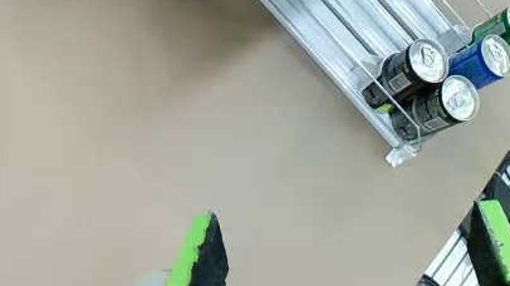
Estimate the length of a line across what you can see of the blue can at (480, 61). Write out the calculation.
Real size ~ 5.0 cm
Endpoints: (470, 45), (492, 82)
Size in pixels = sqrt((492 - 470)**2 + (82 - 45)**2) = 43 px
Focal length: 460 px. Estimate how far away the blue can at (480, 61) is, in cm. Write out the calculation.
Depth = focal length * real size / size in pixels = 460 * 5.0 / 43 = 53.5 cm
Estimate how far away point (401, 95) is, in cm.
50.1
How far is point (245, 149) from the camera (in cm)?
50.6
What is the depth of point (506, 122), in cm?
66.3
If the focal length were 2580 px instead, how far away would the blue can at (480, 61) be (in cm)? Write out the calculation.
Depth = focal length * real size / size in pixels = 2580 * 5.0 / 43 = 300.0 cm
